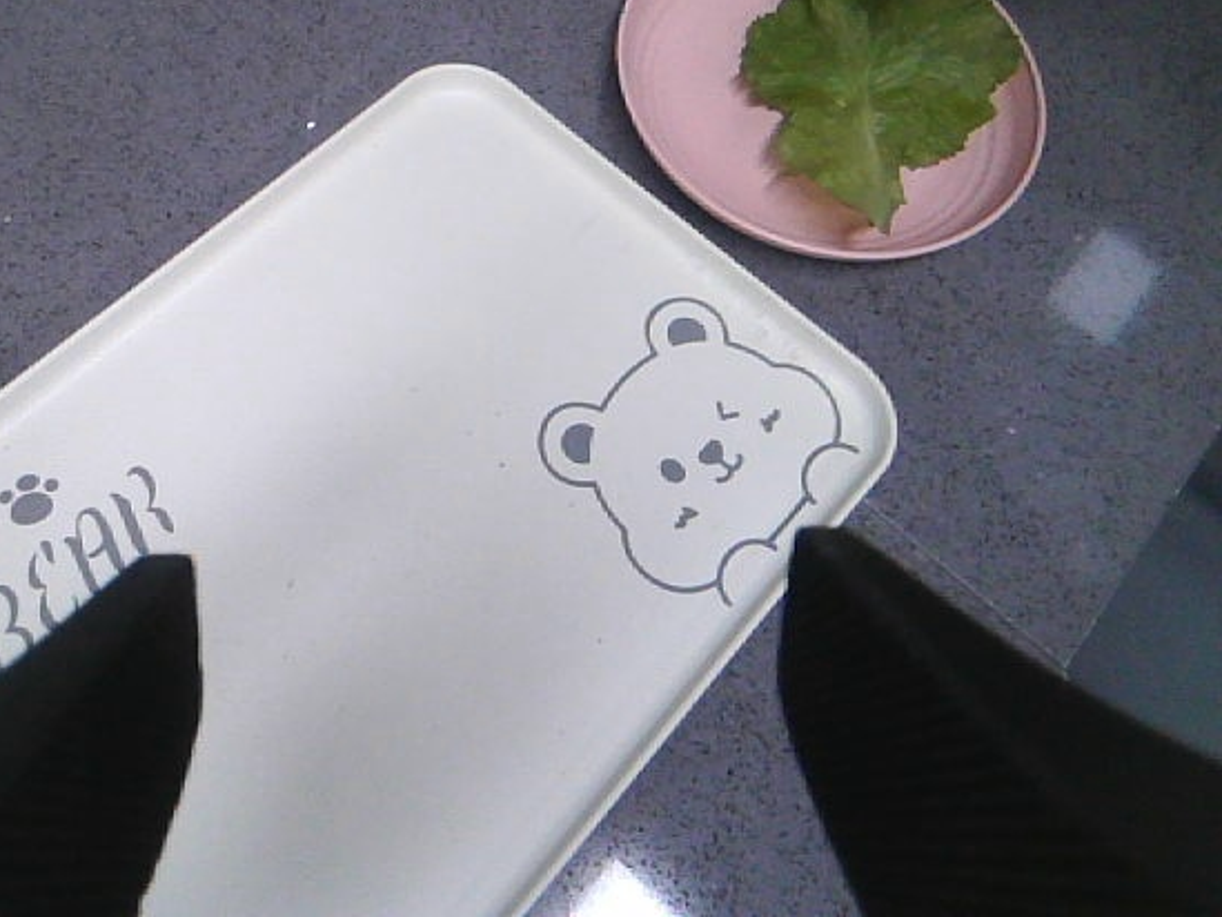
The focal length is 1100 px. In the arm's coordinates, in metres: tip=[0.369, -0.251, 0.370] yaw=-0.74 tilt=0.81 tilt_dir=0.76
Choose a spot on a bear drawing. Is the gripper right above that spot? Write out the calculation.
Bear drawing: pixel (702, 444)
Going straight down, the gripper lands at: (407, 770)
Gap right in the image ≈ 0.116 m
Gap up in the image ≈ 0.124 m
Image right, in the arm's axes = (cos(yaw), sin(yaw)) = (cos(-0.74), sin(-0.74)) = (0.738, -0.674)
Image up, in the arm's axes = (-sin(yaw), cos(yaw)) = (0.674, 0.738)
Move = gap right × image right + gap up × image up = 0.116 × (0.738, -0.674) + 0.124 × (0.674, 0.738) = (0.169, 0.013) m
New position = tip + move = (0.369, -0.251) + (0.169, 0.013) = (0.538, -0.238) m
Distance to move = √(0.169² + 0.013²) = 0.169 m
Lined up (within 0.02 m)? 0.169 ≥ 0.02, so no
